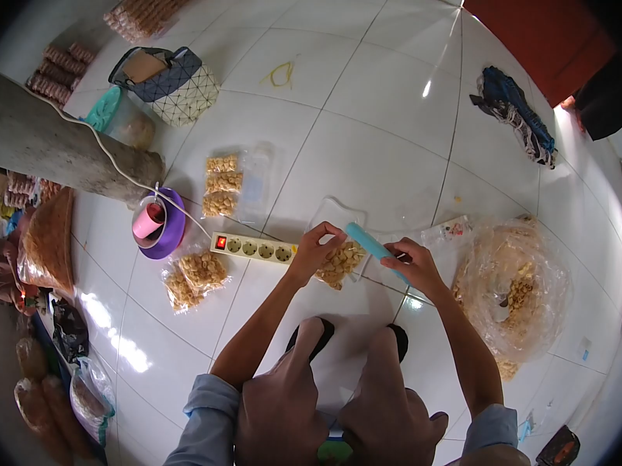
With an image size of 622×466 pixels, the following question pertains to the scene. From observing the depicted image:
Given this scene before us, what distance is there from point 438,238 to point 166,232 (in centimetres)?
74.9

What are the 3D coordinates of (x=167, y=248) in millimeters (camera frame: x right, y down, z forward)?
(-420, 41, 608)

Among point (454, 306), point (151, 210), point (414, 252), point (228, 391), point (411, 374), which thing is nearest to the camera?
point (228, 391)

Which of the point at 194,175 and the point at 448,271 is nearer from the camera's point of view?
the point at 448,271

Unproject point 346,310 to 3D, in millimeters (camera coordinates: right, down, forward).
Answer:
(87, 188, 558)

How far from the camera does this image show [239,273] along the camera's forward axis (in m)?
0.59

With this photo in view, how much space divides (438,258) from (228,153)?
2.099 ft

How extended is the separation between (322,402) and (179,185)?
755 mm

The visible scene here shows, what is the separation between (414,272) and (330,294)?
26.4 cm

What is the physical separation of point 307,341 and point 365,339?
24.2 cm

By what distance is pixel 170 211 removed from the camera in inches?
24.24

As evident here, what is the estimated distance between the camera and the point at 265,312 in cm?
33.5

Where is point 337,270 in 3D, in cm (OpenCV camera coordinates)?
(4.6, 6.4, 40.5)

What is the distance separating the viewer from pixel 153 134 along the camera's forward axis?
0.69 metres

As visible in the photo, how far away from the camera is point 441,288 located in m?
0.32

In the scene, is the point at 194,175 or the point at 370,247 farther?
the point at 194,175

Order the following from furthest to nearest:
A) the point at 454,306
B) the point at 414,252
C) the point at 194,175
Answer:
the point at 194,175, the point at 414,252, the point at 454,306

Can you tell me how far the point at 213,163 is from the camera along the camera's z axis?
62.9 cm

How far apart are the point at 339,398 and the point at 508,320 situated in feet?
1.78

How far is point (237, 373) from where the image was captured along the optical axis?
284mm

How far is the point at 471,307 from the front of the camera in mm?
453

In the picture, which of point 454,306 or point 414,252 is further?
point 414,252

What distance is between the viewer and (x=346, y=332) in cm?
55.0
